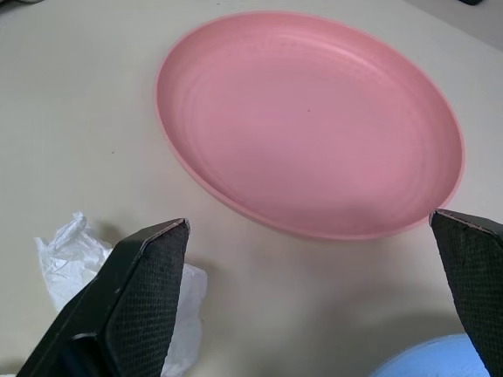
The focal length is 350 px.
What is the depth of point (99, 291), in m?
0.062
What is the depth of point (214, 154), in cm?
20.6
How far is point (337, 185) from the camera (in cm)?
21.4
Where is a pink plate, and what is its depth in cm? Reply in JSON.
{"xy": [310, 122], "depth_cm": 24.2}
